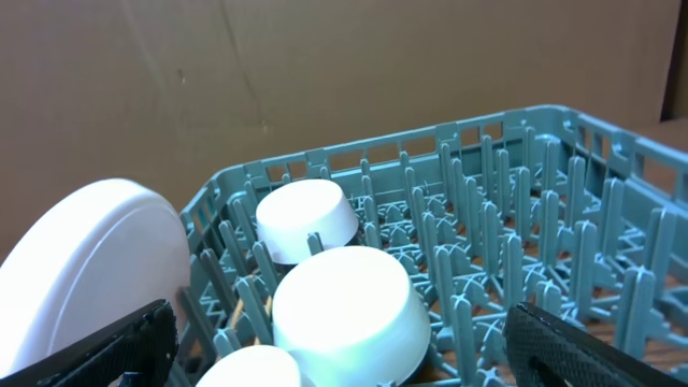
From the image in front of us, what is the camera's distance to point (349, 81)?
56.1 cm

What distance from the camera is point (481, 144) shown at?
1.570ft

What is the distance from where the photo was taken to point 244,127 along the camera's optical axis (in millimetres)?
592

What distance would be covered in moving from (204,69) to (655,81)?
2.366ft

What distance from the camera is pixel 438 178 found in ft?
1.633

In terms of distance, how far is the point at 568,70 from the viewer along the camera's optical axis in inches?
21.67

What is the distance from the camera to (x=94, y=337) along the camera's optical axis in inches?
2.75

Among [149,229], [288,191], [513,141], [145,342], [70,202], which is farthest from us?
[513,141]

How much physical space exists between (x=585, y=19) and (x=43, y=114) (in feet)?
2.902

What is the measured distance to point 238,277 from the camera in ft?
1.312

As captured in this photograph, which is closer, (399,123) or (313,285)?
(313,285)

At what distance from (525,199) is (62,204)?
1.247ft

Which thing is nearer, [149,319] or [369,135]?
[149,319]

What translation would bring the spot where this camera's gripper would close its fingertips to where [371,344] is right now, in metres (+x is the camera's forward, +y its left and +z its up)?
(0.110, -0.018, -0.055)

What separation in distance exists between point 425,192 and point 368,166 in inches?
3.58

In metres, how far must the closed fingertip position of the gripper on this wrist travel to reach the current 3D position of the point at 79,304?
0.147

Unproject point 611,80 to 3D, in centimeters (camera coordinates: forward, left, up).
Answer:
(55.5, -43.5, 18.0)

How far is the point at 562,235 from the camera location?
0.344m

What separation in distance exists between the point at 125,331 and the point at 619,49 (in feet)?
2.342

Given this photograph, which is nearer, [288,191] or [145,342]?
[145,342]

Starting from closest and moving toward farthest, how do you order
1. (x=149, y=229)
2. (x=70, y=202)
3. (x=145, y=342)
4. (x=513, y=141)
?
(x=145, y=342) < (x=70, y=202) < (x=149, y=229) < (x=513, y=141)

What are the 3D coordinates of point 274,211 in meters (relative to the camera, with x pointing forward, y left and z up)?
(0.372, 0.070, -0.020)

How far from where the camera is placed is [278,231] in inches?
13.79

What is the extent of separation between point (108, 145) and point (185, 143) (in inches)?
5.42

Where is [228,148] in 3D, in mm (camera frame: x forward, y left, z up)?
(608, 196, 75)

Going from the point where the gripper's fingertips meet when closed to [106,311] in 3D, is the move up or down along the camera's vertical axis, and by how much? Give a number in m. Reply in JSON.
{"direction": "down", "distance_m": 0.031}

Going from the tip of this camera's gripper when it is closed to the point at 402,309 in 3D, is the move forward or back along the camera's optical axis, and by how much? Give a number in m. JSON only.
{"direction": "forward", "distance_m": 0.125}
